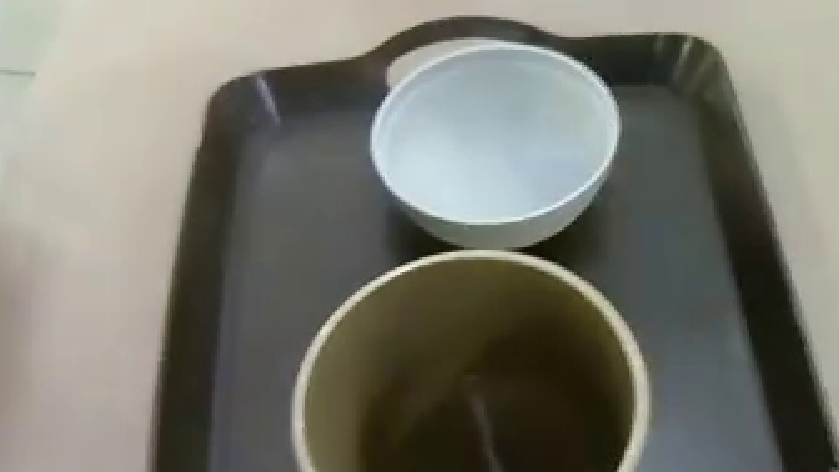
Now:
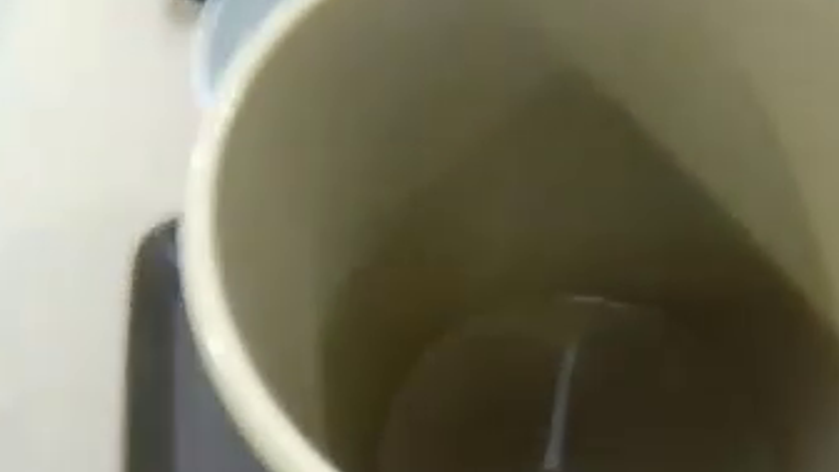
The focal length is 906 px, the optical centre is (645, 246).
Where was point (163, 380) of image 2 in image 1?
[227, 220]
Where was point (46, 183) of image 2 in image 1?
[131, 52]
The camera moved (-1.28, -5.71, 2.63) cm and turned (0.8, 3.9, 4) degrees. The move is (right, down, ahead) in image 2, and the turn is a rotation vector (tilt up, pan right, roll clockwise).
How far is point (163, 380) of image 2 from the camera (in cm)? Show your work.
In image 1: (227, 220)
Lens distortion: too large to triangulate
Estimated depth: about 39.7 cm
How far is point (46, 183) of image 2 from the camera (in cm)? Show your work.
In image 1: (131, 52)
Lens distortion: too large to triangulate
Estimated depth: about 47.3 cm
